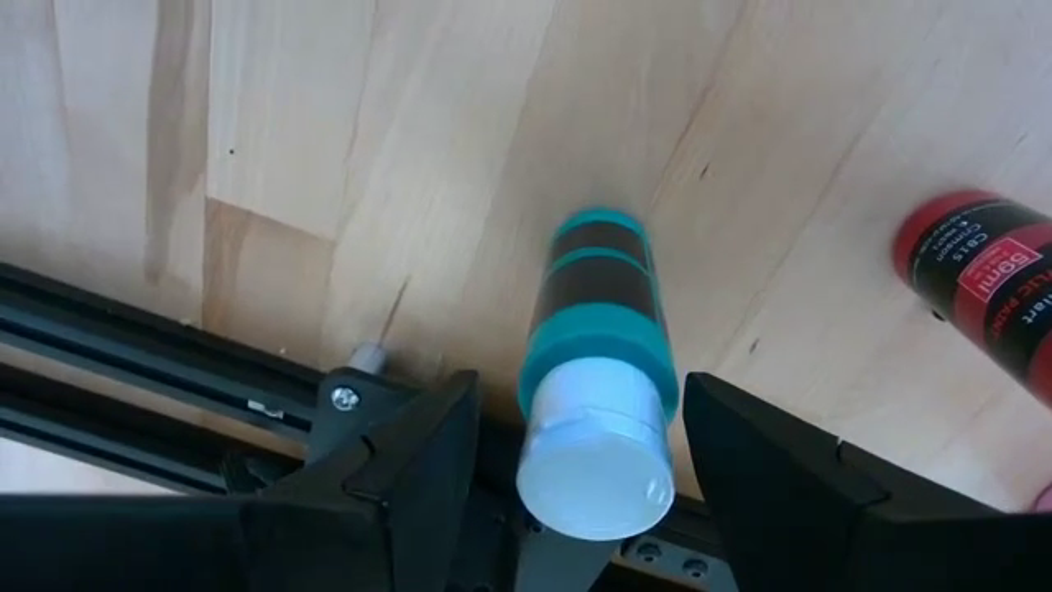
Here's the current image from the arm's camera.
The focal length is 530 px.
Q: Horizontal direction for moving the silver screw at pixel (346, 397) to the small teal paint bottle? (left/right)
A: Right.
Q: Against the small teal paint bottle as a reference, what is the depth of the silver screw relative to the camera? Answer farther or closer.
A: Farther.
Q: Considering the gripper fingers open to 0.5in, is the small teal paint bottle too wide to fit between them? Yes or no?
A: Yes.
